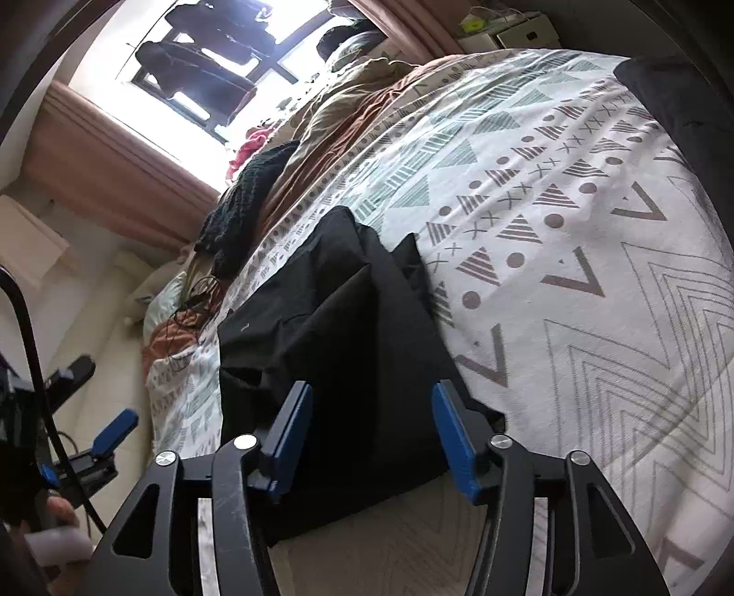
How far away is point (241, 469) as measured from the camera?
2.52 inches

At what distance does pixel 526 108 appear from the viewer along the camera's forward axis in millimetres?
250

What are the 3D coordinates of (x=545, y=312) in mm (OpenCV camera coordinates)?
(107, -2, 151)

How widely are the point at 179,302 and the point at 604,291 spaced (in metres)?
1.248

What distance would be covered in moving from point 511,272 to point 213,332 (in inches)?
29.77

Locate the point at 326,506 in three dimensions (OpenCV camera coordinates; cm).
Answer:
(-3.1, 13.2, 16.2)

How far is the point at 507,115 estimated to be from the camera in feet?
0.891

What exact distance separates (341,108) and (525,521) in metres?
1.010

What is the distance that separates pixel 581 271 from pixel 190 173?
166.8 centimetres

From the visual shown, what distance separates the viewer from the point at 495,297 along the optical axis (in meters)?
0.183

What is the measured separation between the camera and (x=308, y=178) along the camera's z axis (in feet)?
2.316

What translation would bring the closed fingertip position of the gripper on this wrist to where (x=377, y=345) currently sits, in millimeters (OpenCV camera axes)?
(3, -17, 55)

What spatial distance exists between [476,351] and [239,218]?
824 mm

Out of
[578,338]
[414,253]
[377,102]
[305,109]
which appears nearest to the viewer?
[578,338]

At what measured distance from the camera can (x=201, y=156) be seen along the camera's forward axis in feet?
5.388

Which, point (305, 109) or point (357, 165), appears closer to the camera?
point (357, 165)

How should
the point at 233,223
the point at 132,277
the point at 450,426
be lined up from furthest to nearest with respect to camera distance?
1. the point at 132,277
2. the point at 233,223
3. the point at 450,426

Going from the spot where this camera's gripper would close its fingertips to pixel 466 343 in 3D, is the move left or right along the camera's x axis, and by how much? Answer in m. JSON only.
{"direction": "right", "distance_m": 0.063}

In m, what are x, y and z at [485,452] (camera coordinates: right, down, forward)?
(0.033, 0.040, 0.071)

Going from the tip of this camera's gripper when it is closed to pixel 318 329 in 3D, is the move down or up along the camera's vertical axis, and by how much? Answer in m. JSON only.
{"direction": "up", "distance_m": 0.027}

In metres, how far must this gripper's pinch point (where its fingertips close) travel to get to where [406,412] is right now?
0.038

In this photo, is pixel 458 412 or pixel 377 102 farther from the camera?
pixel 377 102

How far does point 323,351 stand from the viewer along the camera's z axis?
0.183m

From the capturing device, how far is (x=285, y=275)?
0.286 metres

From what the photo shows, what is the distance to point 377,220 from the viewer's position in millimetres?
364

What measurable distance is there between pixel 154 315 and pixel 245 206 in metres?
0.666
